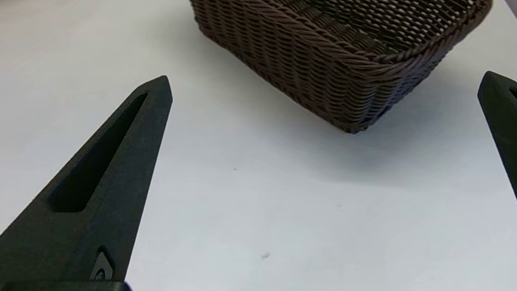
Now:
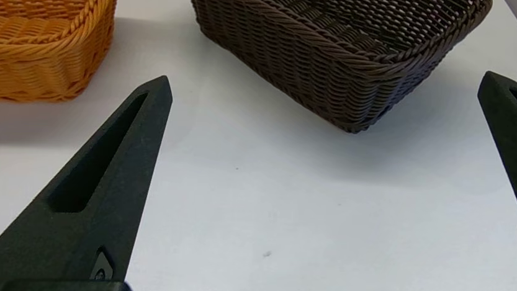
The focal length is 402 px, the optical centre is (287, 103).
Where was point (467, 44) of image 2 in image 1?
[467, 44]
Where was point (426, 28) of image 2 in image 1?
[426, 27]
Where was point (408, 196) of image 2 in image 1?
[407, 197]
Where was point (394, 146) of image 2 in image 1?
[393, 147]
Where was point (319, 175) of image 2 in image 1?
[317, 175]
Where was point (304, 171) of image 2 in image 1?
[302, 172]
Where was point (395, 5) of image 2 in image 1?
[394, 5]
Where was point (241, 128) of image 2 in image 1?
[239, 128]
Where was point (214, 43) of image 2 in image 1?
[212, 42]
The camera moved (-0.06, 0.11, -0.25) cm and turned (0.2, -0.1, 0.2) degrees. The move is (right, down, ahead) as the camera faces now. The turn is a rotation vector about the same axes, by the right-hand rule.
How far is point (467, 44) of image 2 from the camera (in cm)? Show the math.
Same point in image 1: (467, 44)
Lens distortion: small
With the camera's turn undone = (467, 44) rotated by (-0.2, 0.1, -0.2) degrees = (468, 45)
Parallax in x = 468 - 467 = 1 px, too small to triangulate
Estimated depth ≈ 47.9 cm
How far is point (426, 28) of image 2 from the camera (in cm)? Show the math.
Same point in image 1: (426, 27)
Lens distortion: small
With the camera's turn undone = (426, 27) rotated by (-0.2, 0.1, -0.2) degrees = (426, 28)
Parallax in x = 426 - 426 = 0 px, too small to triangulate
Estimated depth ≈ 41.9 cm
